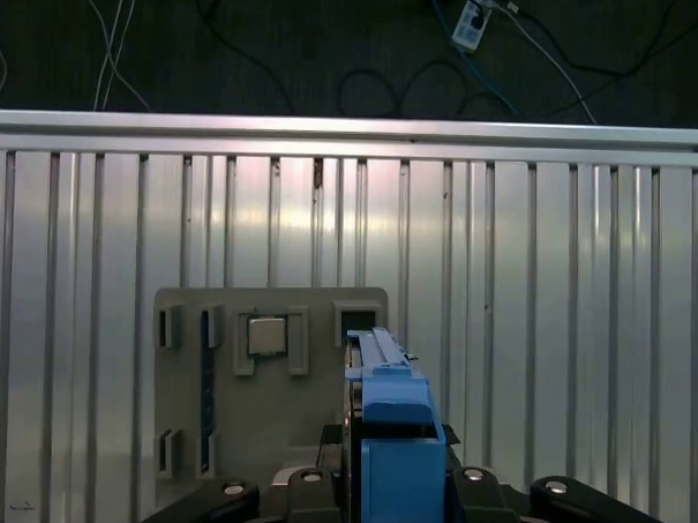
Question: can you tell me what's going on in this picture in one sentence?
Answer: a gripper with blue and black parts is over a grey board with slots and a small silver square, on a grooved metal table with cables in the dark area behind it.

Question: camera to the spot at [395, 442] distance pls
In millimeters, please.
Answer: Maybe 110 mm.

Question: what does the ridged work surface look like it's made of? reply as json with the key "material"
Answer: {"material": "metal, probably aluminum"}

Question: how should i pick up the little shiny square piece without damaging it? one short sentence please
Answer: grip it gently by its edges and lift it straight up.

Question: The surface at [380, 31] and the surface at [27, 154]: which one is nearer to the camera?
Answer: The surface at [27, 154] sits closer.

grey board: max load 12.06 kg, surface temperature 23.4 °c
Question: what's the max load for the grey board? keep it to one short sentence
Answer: the grey board's max load is 12.06 kg.

Question: Along the viewing direction, how far away is the small silver chip at [267, 334]? In millimeters, please.
Answer: I'd estimate 398 mm.

